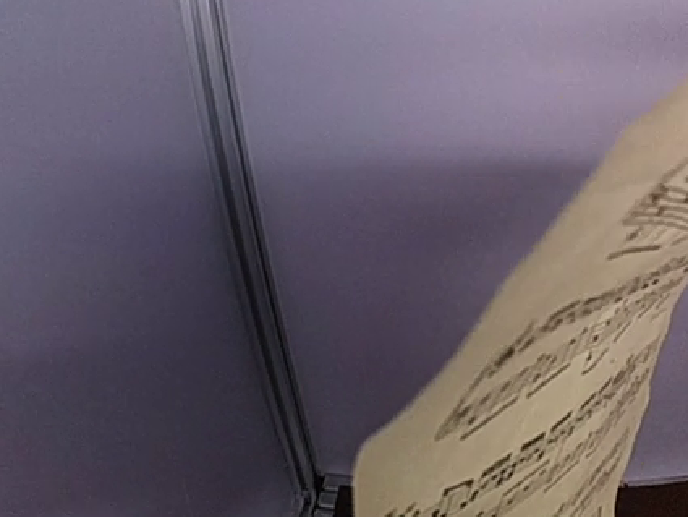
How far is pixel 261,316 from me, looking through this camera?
about 57 centimeters

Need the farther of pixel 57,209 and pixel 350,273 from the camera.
pixel 350,273

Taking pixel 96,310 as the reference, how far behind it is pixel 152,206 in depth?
about 7 centimeters

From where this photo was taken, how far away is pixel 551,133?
about 45 centimeters

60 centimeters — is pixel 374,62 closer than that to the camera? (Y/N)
Y

